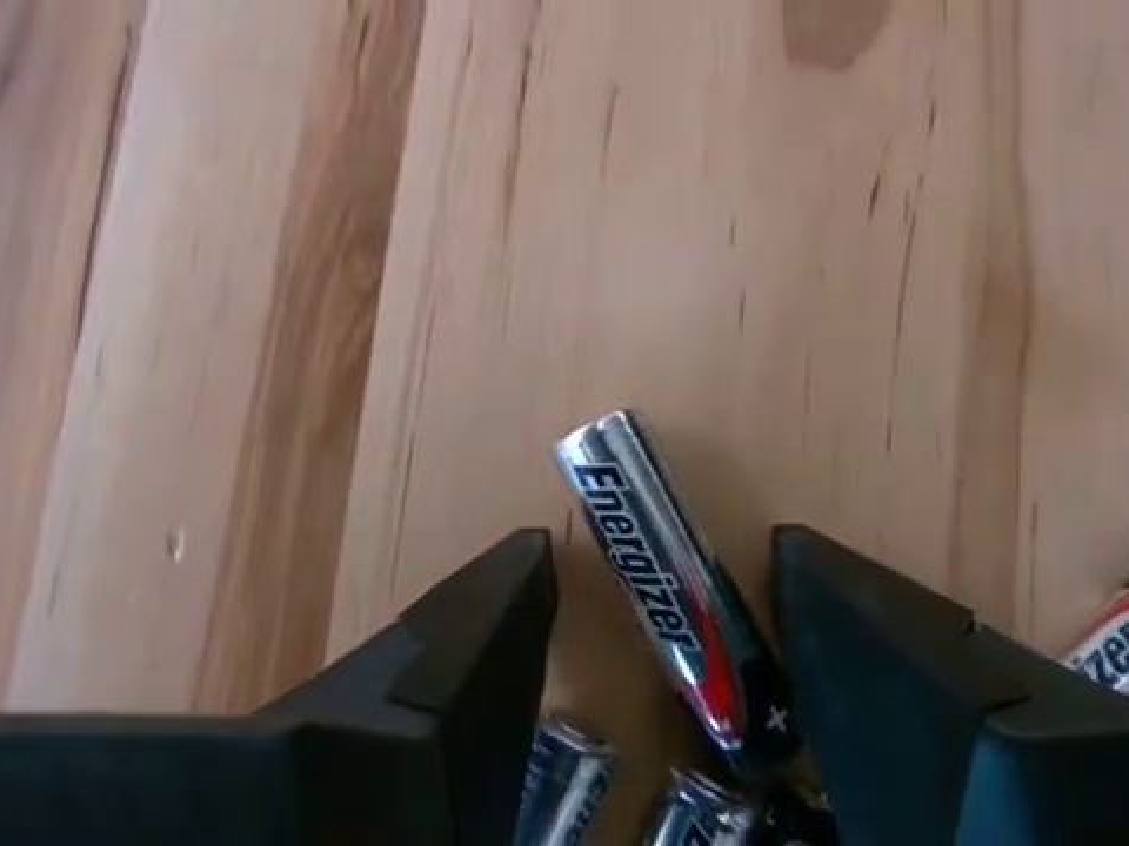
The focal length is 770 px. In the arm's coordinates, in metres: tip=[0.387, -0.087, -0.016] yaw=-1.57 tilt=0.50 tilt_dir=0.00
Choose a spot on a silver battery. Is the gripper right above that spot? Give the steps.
Silver battery: at (659, 576)
Where the gripper would land: (671, 562)
Gap right in the image ≈ -0.002 m
Gap up in the image ≈ -0.001 m
Image right, in the arm's axes = (cos(yaw), sin(yaw)) = (cos(-1.57), sin(-1.57)) = (0.001, -1.000)
Image up, in the arm's axes = (-sin(yaw), cos(yaw)) = (1.000, 0.001)
Move = gap right × image right + gap up × image up = -0.002 × (0.001, -1.000) + (-0.001) × (1.000, 0.001) = (-0.001, 0.002) m
Goal = tip + move = (0.387, -0.087) + (-0.001, 0.002) = (0.386, -0.085) m
Length of the move = √((-0.001)² + 0.002²) = 0.002 m
Lined up (within 0.02 m)? 0.002 < 0.02, so yes
